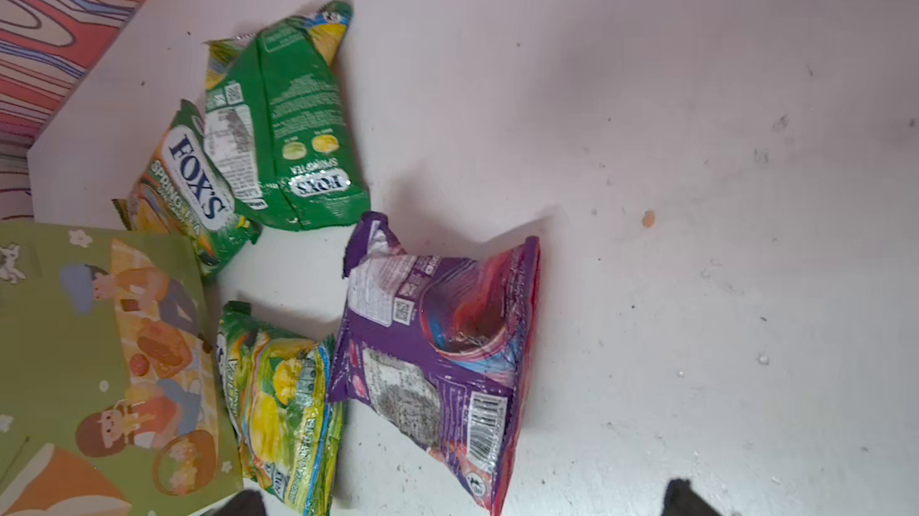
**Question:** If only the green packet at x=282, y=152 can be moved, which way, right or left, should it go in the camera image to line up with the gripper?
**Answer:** right

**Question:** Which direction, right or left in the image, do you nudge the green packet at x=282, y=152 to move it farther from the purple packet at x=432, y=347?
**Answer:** left

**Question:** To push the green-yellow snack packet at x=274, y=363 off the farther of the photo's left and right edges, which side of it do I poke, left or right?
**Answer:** left

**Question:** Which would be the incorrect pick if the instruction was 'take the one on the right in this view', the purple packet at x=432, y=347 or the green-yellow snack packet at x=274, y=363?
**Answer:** the green-yellow snack packet

